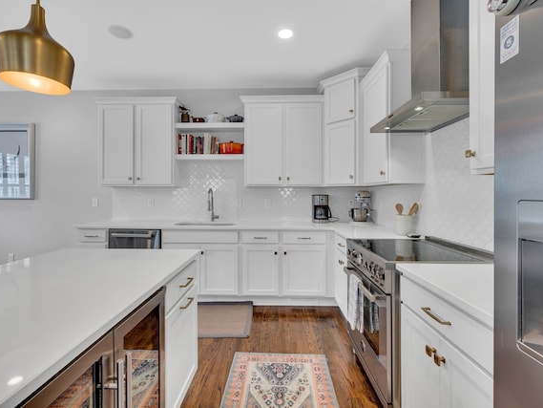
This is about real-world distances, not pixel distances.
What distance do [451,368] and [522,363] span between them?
0.55m

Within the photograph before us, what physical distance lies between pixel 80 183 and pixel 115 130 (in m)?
1.04

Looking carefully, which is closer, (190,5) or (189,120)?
(190,5)

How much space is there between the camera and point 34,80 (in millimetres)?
1439

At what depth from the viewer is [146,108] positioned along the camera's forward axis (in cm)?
367

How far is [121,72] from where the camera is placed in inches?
139

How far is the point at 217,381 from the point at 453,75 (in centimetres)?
238

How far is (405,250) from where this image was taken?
194cm

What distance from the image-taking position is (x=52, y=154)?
4105 millimetres

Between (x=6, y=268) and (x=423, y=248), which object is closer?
(x=6, y=268)

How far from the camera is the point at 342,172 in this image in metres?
3.40

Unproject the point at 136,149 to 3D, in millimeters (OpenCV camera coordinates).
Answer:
(-1625, -657, 3682)

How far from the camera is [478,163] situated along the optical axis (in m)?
1.40

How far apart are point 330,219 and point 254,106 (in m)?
1.64

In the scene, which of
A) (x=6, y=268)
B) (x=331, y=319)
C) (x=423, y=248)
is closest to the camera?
(x=6, y=268)

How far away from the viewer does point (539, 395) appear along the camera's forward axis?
61 centimetres

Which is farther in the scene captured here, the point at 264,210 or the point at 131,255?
the point at 264,210

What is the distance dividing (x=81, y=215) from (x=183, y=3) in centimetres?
312

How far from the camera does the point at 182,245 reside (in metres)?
3.34

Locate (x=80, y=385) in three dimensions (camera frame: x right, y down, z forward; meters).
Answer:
(-0.47, 0.44, 0.75)

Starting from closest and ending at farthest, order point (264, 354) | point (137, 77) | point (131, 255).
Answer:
point (131, 255), point (264, 354), point (137, 77)

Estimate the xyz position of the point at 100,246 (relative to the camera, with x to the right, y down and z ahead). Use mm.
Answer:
(-1902, 467, 3384)

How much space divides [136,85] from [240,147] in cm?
159
